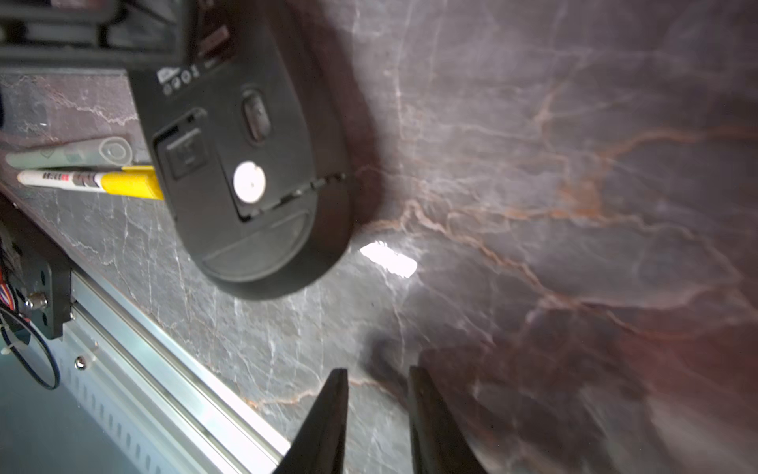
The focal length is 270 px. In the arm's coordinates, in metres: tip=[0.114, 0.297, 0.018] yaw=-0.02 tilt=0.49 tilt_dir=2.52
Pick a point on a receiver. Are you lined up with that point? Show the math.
Receiver: pixel (186, 153)
Going straight down, the gripper lands at: (385, 365)
Error right in the image ≈ -0.051 m
Error up in the image ≈ 0.074 m
Image right, in the arm's axes = (cos(yaw), sin(yaw)) = (cos(-0.02), sin(-0.02)) = (1.000, -0.020)
Image up, in the arm's axes = (-sin(yaw), cos(yaw)) = (0.020, 1.000)
Move = error right * image right + error up * image up = -0.051 * (1.000, -0.020) + 0.074 * (0.020, 1.000) = (-0.050, 0.075) m
Target = tip + move = (0.114, 0.297) + (-0.050, 0.075) = (0.064, 0.372) m
Distance to move = sqrt((-0.050)^2 + 0.075^2) = 0.090 m
Lined up (within 0.02 m)? 0.090 >= 0.02, so no
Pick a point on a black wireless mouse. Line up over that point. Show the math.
Black wireless mouse: pixel (283, 164)
Going straight down, the gripper lands at: (385, 365)
Error right in the image ≈ -0.017 m
Error up in the image ≈ 0.071 m
Image right, in the arm's axes = (cos(yaw), sin(yaw)) = (cos(-0.02), sin(-0.02)) = (1.000, -0.020)
Image up, in the arm's axes = (-sin(yaw), cos(yaw)) = (0.020, 1.000)
Move = error right * image right + error up * image up = -0.017 * (1.000, -0.020) + 0.071 * (0.020, 1.000) = (-0.016, 0.071) m
Target = tip + move = (0.114, 0.297) + (-0.016, 0.071) = (0.098, 0.368) m
Distance to move = sqrt((-0.016)^2 + 0.071^2) = 0.073 m
Already lined up (within 0.02 m)? 0.073 >= 0.02, so no
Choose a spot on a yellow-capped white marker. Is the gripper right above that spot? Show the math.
Yellow-capped white marker: pixel (103, 182)
Going straight down, the gripper lands at: (385, 365)
Error right in the image ≈ -0.147 m
Error up in the image ≈ 0.064 m
Image right, in the arm's axes = (cos(yaw), sin(yaw)) = (cos(-0.02), sin(-0.02)) = (1.000, -0.020)
Image up, in the arm's axes = (-sin(yaw), cos(yaw)) = (0.020, 1.000)
Move = error right * image right + error up * image up = -0.147 * (1.000, -0.020) + 0.064 * (0.020, 1.000) = (-0.146, 0.067) m
Target = tip + move = (0.114, 0.297) + (-0.146, 0.067) = (-0.032, 0.364) m
Distance to move = sqrt((-0.146)^2 + 0.067^2) = 0.161 m
Lined up (within 0.02 m)? 0.161 >= 0.02, so no
